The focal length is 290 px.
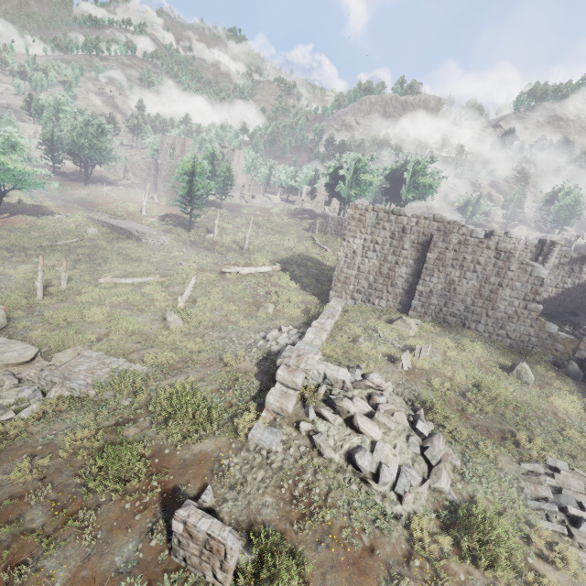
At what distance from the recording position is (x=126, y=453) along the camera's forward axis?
22.9 feet

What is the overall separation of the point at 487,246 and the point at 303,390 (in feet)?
44.6

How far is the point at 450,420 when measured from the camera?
1045 cm

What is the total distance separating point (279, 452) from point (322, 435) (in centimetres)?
129

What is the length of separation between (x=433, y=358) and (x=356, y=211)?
30.6 ft

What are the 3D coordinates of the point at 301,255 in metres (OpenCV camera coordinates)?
(0.87, -3.69, 29.16)

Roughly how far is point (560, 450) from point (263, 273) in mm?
19212

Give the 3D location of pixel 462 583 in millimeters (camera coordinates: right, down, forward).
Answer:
(3716, 6360, 6410)

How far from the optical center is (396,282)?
719 inches

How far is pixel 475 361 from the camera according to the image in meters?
14.7

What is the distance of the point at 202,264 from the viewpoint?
24.1 meters

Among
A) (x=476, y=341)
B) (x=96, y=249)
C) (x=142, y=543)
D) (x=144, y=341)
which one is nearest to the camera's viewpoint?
(x=142, y=543)

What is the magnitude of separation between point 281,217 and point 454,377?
134 feet

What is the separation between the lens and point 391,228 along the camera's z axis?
17594 millimetres

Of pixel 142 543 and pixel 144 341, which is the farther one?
pixel 144 341

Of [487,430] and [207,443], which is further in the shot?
[487,430]

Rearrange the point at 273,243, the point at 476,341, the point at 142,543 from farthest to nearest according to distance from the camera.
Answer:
the point at 273,243 → the point at 476,341 → the point at 142,543

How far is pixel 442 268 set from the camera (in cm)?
1689

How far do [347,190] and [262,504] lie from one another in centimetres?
4386

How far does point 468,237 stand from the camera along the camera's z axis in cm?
1648

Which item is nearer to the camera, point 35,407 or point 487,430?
point 35,407

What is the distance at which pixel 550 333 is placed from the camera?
16.3 metres

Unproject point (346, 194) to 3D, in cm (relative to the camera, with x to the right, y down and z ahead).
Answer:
(816, -1500, 4466)
